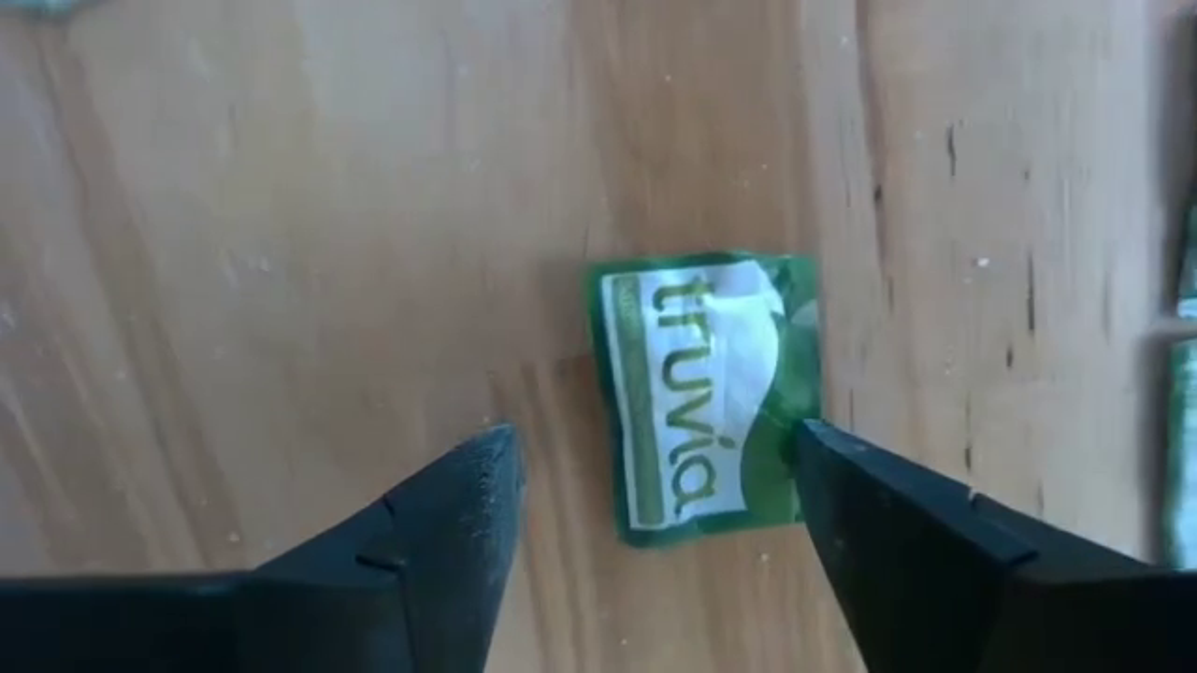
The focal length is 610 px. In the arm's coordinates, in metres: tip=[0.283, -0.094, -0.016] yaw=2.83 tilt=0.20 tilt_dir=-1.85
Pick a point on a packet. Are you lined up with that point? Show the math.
Packet: at (706, 395)
Where the gripper would land: (668, 441)
Offset right in the picture ≈ 0.005 m
Offset up in the picture ≈ 0.010 m
Picture right, in the arm's axes = (cos(yaw), sin(yaw)) = (cos(2.83), sin(2.83)) = (-0.952, 0.307)
Picture up, in the arm's axes = (-sin(yaw), cos(yaw)) = (-0.307, -0.952)
Move = offset right × picture right + offset up × picture up = 0.005 × (-0.952, 0.307) + 0.010 × (-0.307, -0.952) = (-0.008, -0.008) m
New position = tip + move = (0.283, -0.094) + (-0.008, -0.008) = (0.275, -0.102) m
Length of the move = √((-0.008)² + (-0.008)²) = 0.011 m
Lined up (within 0.02 m)? 0.011 < 0.02, so yes
